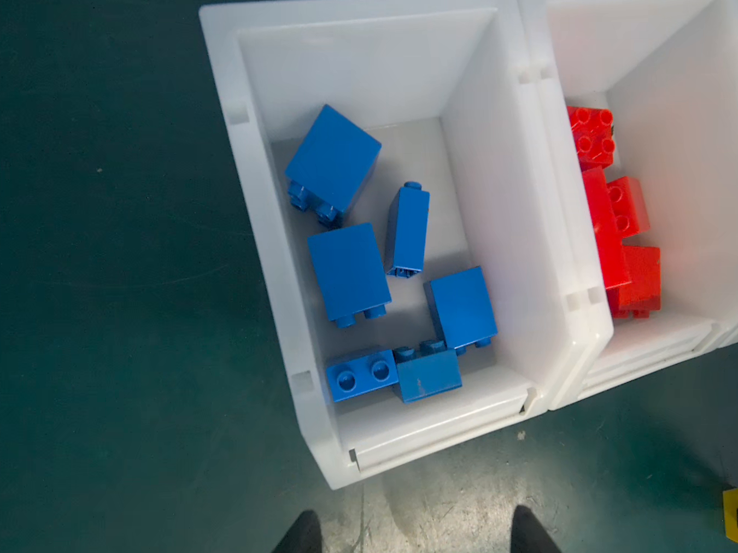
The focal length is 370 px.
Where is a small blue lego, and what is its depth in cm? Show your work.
Location: (335, 158)
Opposite edges: (304, 211), (355, 125)
Span in pixels = sqrt((355 - 304)**2 + (211 - 125)**2) = 100 px
Physical span ~ 4.8 cm
Depth = focal length * physical span / span in pixels = 370 * 4.8 / 100 = 17.8 cm
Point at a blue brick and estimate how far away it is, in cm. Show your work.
Location: (459, 299)
Opposite edges: (433, 321), (491, 304)
Span in pixels = sqrt((491 - 433)**2 + (321 - 304)**2) = 60 px
Physical span ~ 3.5 cm
Depth = focal length * physical span / span in pixels = 370 * 3.5 / 60 = 21.6 cm
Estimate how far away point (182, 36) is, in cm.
19.3
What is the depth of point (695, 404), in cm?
26.3
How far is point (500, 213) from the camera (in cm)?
18.1
